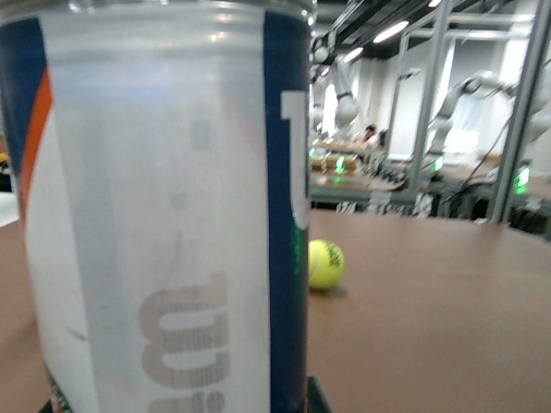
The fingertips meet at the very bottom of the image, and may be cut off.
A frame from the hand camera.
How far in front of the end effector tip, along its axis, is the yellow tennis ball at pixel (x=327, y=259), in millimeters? 389 millimeters
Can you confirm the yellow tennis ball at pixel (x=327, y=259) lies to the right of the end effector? yes
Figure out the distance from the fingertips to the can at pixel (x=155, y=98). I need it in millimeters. 125 millimeters
